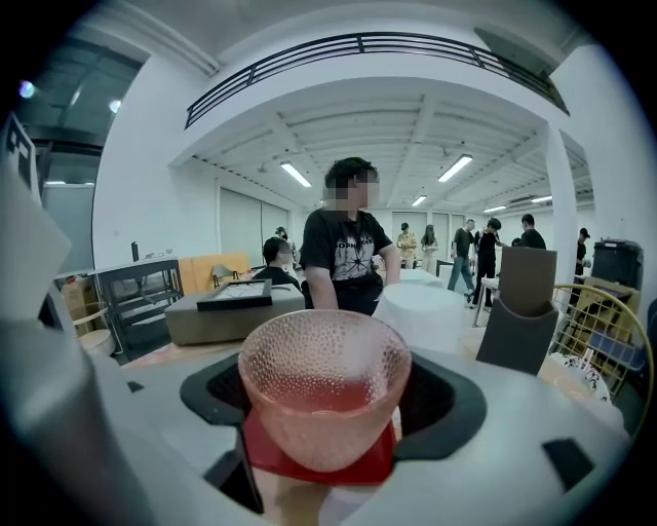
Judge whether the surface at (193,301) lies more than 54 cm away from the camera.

nope

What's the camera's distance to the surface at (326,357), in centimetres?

about 10.7 cm

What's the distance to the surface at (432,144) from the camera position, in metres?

about 1.867 m

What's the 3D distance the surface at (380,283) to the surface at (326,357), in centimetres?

about 69.0 cm

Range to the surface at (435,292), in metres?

about 0.162 m

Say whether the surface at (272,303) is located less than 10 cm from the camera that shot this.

nope

